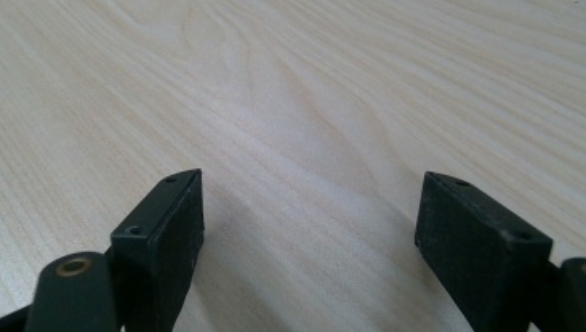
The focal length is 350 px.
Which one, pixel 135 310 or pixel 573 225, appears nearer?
pixel 135 310

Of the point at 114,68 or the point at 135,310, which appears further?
the point at 114,68

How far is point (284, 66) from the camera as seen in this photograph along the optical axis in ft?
0.473

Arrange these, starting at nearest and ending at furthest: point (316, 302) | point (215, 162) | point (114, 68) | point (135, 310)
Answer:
point (135, 310), point (316, 302), point (215, 162), point (114, 68)

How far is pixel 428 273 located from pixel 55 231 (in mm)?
114

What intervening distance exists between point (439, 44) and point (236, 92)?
0.092 m

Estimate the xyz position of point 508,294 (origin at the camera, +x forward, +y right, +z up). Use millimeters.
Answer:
(61, 37, -22)

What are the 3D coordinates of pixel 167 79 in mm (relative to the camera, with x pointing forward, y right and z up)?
(138, -51, 35)

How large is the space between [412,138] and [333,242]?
0.164 feet

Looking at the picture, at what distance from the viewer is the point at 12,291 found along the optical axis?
0.095 m

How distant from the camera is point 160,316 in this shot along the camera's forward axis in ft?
0.212

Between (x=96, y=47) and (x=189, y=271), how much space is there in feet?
0.378

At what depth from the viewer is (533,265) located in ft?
0.196

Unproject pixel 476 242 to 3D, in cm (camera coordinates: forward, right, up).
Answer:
(6.8, 3.5, -1.5)

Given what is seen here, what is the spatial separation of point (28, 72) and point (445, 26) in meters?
0.182

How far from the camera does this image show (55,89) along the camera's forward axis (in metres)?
0.134

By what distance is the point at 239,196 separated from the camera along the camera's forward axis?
11.3cm

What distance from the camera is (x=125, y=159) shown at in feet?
0.388

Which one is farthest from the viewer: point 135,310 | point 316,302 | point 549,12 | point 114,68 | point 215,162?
point 549,12

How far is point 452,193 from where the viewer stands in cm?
7.6

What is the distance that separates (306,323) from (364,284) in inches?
0.78

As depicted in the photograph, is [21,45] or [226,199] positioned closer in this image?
[226,199]

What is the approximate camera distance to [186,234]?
79 mm
